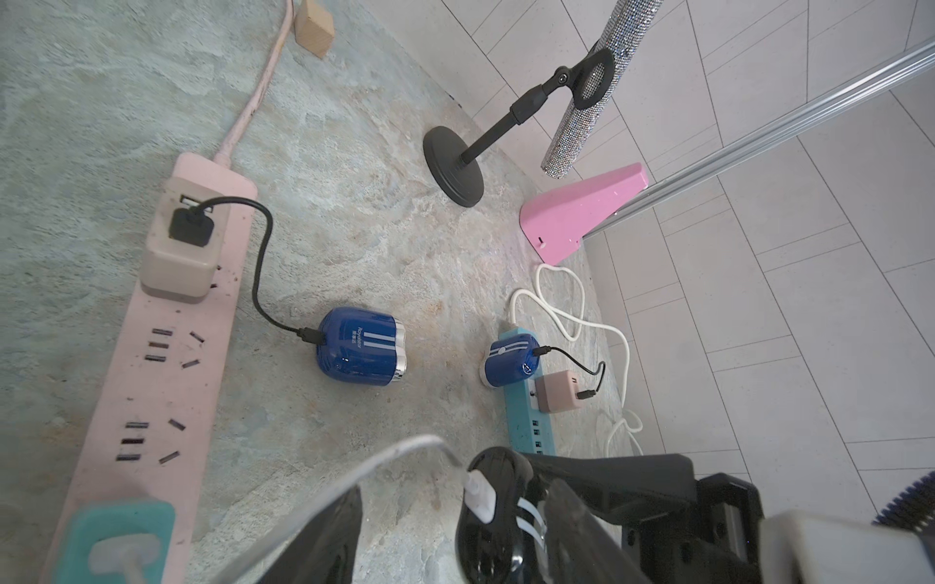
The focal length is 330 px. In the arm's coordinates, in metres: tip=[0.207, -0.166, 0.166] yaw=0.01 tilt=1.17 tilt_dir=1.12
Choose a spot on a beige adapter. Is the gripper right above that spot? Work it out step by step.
Beige adapter: at (177, 274)
Where the gripper would land: (258, 497)
Gap right in the picture: about -0.076 m
Gap up in the picture: about 0.085 m
Picture right, in the arm's axes = (cos(yaw), sin(yaw)) = (cos(0.01), sin(0.01)) = (1.000, 0.010)
Picture up, in the arm's axes = (-sin(yaw), cos(yaw)) = (-0.010, 1.000)
Move = gap right * picture right + gap up * picture up = -0.076 * (1.000, 0.010) + 0.085 * (-0.010, 1.000) = (-0.077, 0.084) m
Target = tip + move = (0.207, -0.166) + (-0.077, 0.084) = (0.130, -0.082) m
Distance to move = sqrt((-0.077)^2 + 0.084^2) = 0.114 m
Lined up (within 0.02 m)? 0.114 >= 0.02, so no
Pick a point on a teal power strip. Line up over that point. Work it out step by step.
Teal power strip: at (527, 422)
Where the gripper would land: (258, 497)
Gap right in the picture: about 0.269 m
Gap up in the picture: about 0.071 m
Picture right, in the arm's axes = (cos(yaw), sin(yaw)) = (cos(0.01), sin(0.01)) = (1.000, 0.010)
Picture up, in the arm's axes = (-sin(yaw), cos(yaw)) = (-0.010, 1.000)
Move = gap right * picture right + gap up * picture up = 0.269 * (1.000, 0.010) + 0.071 * (-0.010, 1.000) = (0.268, 0.074) m
Target = tip + move = (0.207, -0.166) + (0.268, 0.074) = (0.475, -0.092) m
Distance to move = sqrt(0.268^2 + 0.074^2) = 0.278 m
Lined up before moving (within 0.02 m)? 0.278 >= 0.02, so no
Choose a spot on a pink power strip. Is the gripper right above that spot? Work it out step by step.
Pink power strip: at (147, 441)
Where the gripper would land: (258, 497)
Gap right in the picture: about -0.061 m
Gap up in the picture: about 0.023 m
Picture right, in the arm's axes = (cos(yaw), sin(yaw)) = (cos(0.01), sin(0.01)) = (1.000, 0.010)
Picture up, in the arm's axes = (-sin(yaw), cos(yaw)) = (-0.010, 1.000)
Move = gap right * picture right + gap up * picture up = -0.061 * (1.000, 0.010) + 0.023 * (-0.010, 1.000) = (-0.061, 0.022) m
Target = tip + move = (0.207, -0.166) + (-0.061, 0.022) = (0.146, -0.144) m
Distance to move = sqrt((-0.061)^2 + 0.022^2) = 0.065 m
Lined up (within 0.02 m)? 0.065 >= 0.02, so no
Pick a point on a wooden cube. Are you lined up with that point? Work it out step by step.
Wooden cube: at (313, 19)
Where the gripper would land: (258, 497)
Gap right in the picture: about -0.062 m (measured in the arm's xy plane; from this camera angle, the point appears right of the landing spot)
Gap up in the picture: about 0.386 m
Picture right, in the arm's axes = (cos(yaw), sin(yaw)) = (cos(0.01), sin(0.01)) = (1.000, 0.010)
Picture up, in the arm's axes = (-sin(yaw), cos(yaw)) = (-0.010, 1.000)
Move = gap right * picture right + gap up * picture up = -0.062 * (1.000, 0.010) + 0.386 * (-0.010, 1.000) = (-0.066, 0.385) m
Target = tip + move = (0.207, -0.166) + (-0.066, 0.385) = (0.141, 0.219) m
Distance to move = sqrt((-0.066)^2 + 0.385^2) = 0.391 m
Lined up (within 0.02 m)? 0.391 >= 0.02, so no
